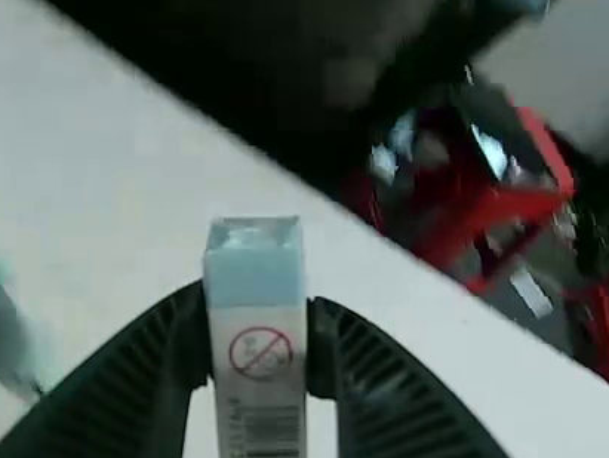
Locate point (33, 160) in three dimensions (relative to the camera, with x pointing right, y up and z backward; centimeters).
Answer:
(-17.3, 4.4, -42.3)

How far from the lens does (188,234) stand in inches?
17.90

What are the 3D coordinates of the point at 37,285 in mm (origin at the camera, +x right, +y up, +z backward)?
(-153, -32, -384)

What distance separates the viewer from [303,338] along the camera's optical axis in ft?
0.413

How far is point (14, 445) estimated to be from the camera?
0.089m

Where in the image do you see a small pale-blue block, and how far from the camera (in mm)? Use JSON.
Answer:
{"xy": [255, 357], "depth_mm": 127}

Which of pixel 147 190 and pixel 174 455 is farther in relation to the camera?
pixel 147 190

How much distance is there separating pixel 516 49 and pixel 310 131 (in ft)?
5.131

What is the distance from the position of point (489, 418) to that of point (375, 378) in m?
0.425

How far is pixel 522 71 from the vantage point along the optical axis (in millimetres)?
2137

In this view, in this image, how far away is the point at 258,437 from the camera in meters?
0.136

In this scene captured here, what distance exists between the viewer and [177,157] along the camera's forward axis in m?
0.484

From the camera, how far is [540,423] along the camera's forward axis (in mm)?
522

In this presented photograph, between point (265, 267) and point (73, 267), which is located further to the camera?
point (73, 267)

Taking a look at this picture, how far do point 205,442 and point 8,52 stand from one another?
0.955 ft

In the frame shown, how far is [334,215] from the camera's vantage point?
0.535m

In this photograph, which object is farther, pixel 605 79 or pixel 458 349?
pixel 605 79

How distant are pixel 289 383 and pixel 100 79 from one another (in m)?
0.408
